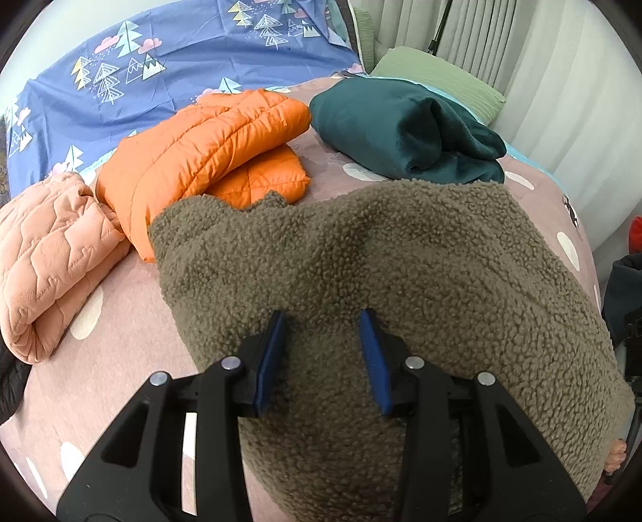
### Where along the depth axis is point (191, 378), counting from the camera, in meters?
Roughly 0.071 meters.

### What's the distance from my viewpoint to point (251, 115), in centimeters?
Roughly 22.2 centimeters.

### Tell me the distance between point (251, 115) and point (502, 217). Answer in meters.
Roughly 0.244 meters.

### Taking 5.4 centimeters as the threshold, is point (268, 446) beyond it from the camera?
Yes.

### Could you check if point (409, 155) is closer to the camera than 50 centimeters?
Yes.

